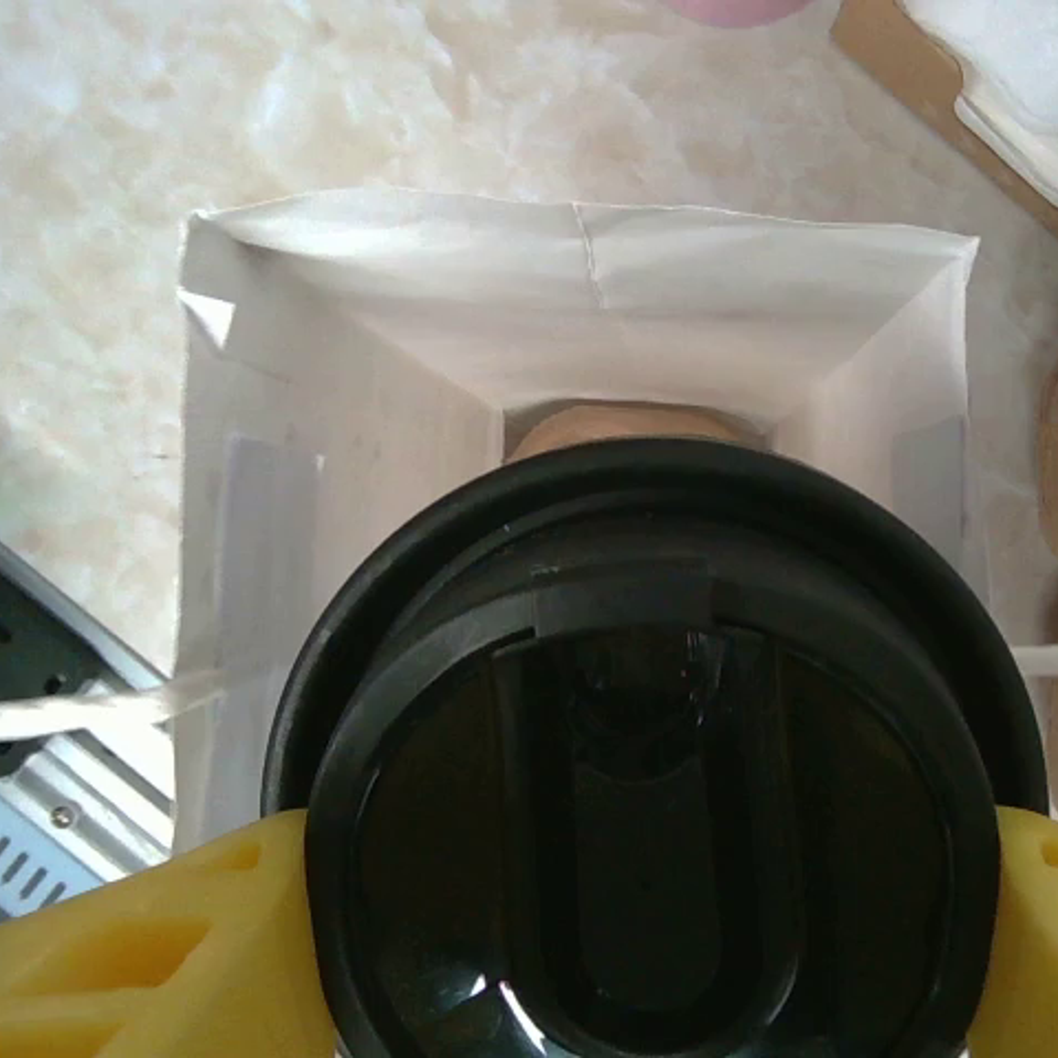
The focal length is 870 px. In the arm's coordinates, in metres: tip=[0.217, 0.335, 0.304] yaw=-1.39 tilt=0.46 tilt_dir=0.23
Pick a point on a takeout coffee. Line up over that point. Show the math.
Takeout coffee: at (657, 750)
Where the gripper would land: (652, 865)
Offset right in the image ≈ 0.001 m
Offset up in the image ≈ 0.015 m
Image right, in the arm's axes = (cos(yaw), sin(yaw)) = (cos(-1.39), sin(-1.39)) = (0.180, -0.984)
Image up, in the arm's axes = (-sin(yaw), cos(yaw)) = (0.984, 0.180)
Move = offset right × image right + offset up × image up = 0.001 × (0.180, -0.984) + 0.015 × (0.984, 0.180) = (0.015, 0.002) m
Goal = tip + move = (0.217, 0.335) + (0.015, 0.002) = (0.232, 0.337) m
Length of the move = √(0.015² + 0.002²) = 0.015 m
Lined up before moving (within 0.02 m)? 0.015 < 0.02, so yes
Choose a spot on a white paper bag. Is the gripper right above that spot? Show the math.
White paper bag: at (580, 276)
Where the gripper would land: (652, 865)
Offset right in the image ≈ -0.013 m
Offset up in the image ≈ 0.084 m
Image right, in the arm's axes = (cos(yaw), sin(yaw)) = (cos(-1.39), sin(-1.39)) = (0.180, -0.984)
Image up, in the arm's axes = (-sin(yaw), cos(yaw)) = (0.984, 0.180)
Move = offset right × image right + offset up × image up = -0.013 × (0.180, -0.984) + 0.084 × (0.984, 0.180) = (0.080, 0.028) m
Goal = tip + move = (0.217, 0.335) + (0.080, 0.028) = (0.297, 0.363) m
Length of the move = √(0.080² + 0.028²) = 0.085 m
Lined up (within 0.02 m)? 0.085 ≥ 0.02, so no
